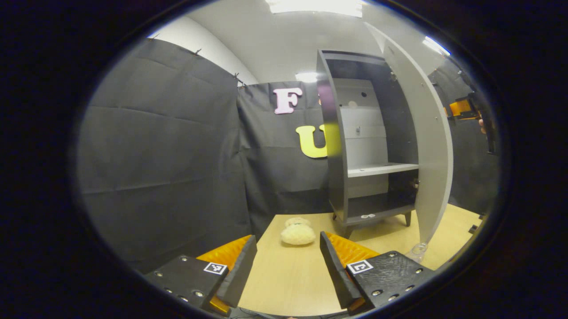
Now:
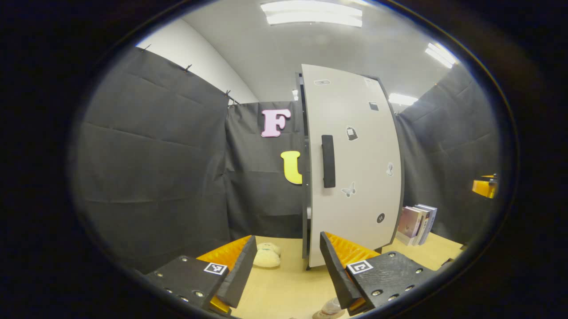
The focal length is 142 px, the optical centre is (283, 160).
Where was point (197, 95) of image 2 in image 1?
[208, 75]
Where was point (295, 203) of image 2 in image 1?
[315, 177]
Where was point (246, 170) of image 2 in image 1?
[262, 146]
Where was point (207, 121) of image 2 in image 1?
[219, 100]
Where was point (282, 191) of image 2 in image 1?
[301, 166]
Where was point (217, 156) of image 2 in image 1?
[231, 134]
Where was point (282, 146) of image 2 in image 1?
[296, 122]
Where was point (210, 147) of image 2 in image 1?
[223, 125]
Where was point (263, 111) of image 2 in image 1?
[275, 90]
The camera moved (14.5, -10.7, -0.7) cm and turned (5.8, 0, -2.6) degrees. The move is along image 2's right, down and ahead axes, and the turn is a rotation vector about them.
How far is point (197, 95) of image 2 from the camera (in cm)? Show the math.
Match in image 1: (208, 75)
Lens distortion: too large to triangulate
Depth ≈ 93.5 cm
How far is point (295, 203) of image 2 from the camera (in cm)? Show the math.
Match in image 1: (315, 177)
Lens distortion: too large to triangulate
Depth ≈ 107.9 cm
